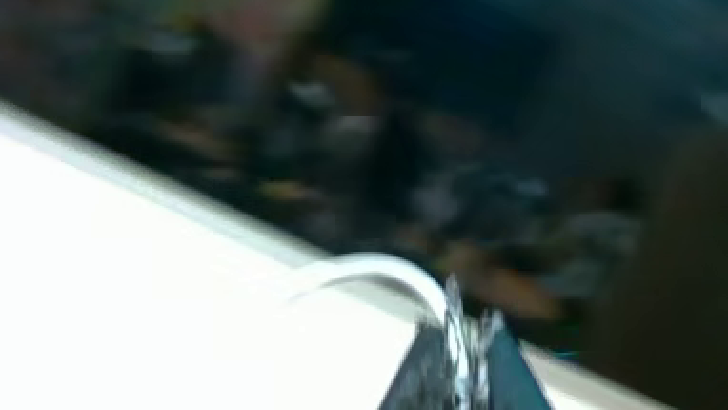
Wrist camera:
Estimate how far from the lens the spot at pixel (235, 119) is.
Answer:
84.9 in or so.
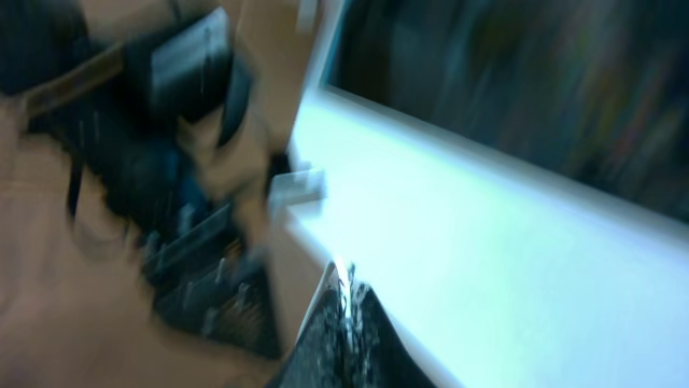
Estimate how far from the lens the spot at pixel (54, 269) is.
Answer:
21.9 in or so.
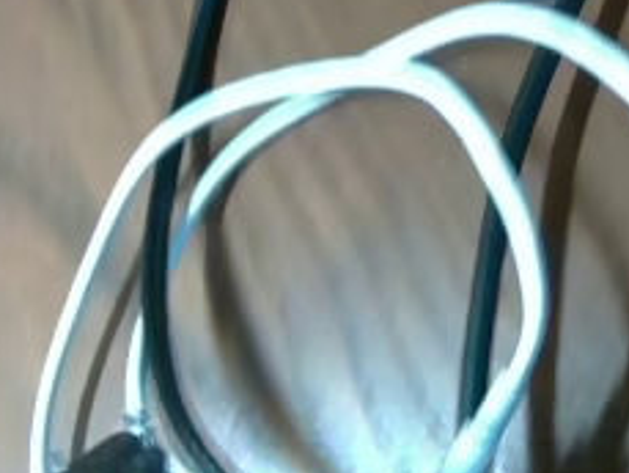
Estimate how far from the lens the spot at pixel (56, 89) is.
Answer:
8.4 in or so.
